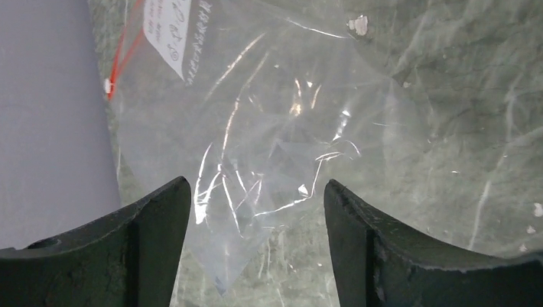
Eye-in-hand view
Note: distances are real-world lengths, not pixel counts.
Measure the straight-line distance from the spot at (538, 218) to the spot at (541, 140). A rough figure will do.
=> 38 mm.
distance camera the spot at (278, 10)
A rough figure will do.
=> 228 mm.
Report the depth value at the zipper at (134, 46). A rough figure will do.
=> 340 mm.
